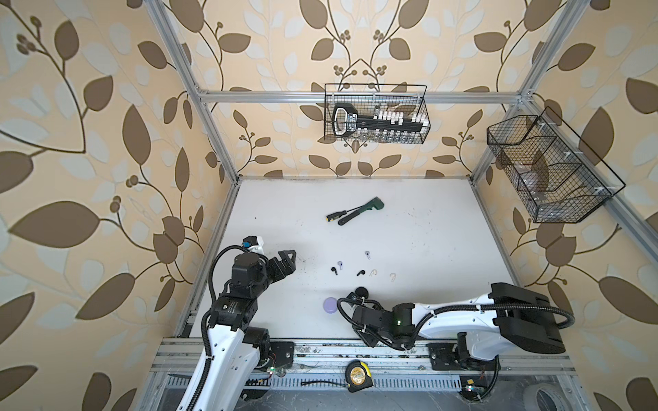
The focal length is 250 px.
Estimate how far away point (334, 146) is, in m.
1.126
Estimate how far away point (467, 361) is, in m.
0.648
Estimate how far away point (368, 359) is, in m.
0.760
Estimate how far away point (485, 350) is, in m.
0.571
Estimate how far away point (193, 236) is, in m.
0.944
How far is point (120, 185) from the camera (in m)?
0.635
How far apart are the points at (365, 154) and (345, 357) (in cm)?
79.7
